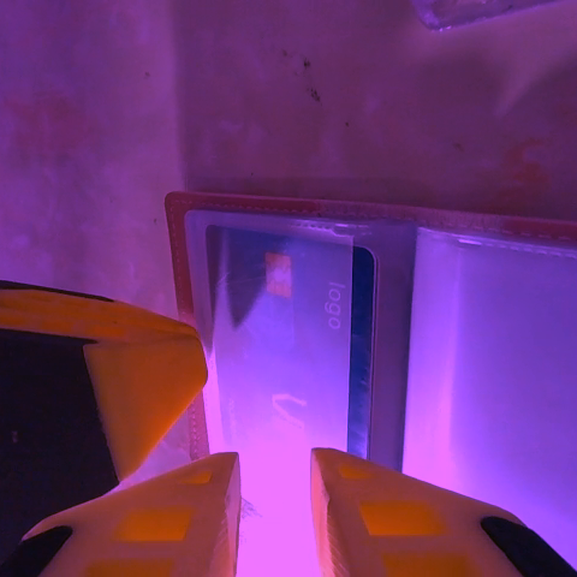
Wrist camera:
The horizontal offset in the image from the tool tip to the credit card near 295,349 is 5 millimeters to the right.
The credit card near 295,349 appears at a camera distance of 119 millimeters.
